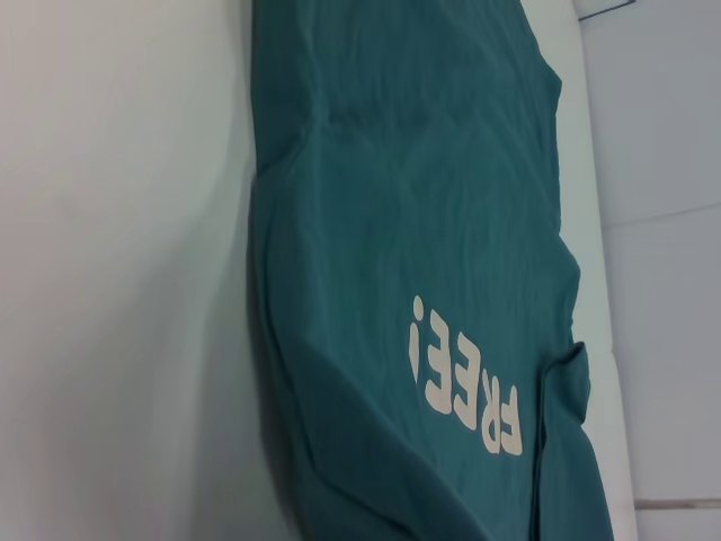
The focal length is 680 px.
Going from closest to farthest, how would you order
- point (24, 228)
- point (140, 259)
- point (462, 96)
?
1. point (24, 228)
2. point (140, 259)
3. point (462, 96)

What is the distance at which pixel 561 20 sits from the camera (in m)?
0.98

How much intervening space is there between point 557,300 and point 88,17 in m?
0.51

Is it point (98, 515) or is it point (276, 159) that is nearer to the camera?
point (98, 515)

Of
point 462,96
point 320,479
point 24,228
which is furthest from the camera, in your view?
point 462,96

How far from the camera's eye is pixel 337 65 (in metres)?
0.33

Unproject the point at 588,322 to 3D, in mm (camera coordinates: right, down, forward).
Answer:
(262, 53, 767)

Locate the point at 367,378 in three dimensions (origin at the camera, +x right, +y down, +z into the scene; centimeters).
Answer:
(0.6, 4.4, 29.2)

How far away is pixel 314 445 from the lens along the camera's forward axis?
0.761 ft

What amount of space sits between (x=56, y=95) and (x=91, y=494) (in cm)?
10.3

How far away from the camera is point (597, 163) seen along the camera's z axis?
1.00 metres

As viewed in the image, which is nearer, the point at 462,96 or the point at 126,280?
the point at 126,280

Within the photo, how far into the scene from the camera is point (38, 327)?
0.17 meters

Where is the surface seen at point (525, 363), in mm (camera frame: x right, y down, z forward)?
(128, 66, 511)

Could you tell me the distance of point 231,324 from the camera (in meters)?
0.23

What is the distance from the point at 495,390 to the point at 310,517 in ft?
0.76

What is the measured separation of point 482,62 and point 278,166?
13.92 inches

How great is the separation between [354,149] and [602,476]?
1.709 ft

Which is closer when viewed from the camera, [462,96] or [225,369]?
[225,369]

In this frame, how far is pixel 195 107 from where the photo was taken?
0.762 feet

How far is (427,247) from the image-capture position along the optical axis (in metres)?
0.38

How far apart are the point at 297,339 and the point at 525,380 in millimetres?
315

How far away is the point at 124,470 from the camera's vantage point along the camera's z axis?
180mm
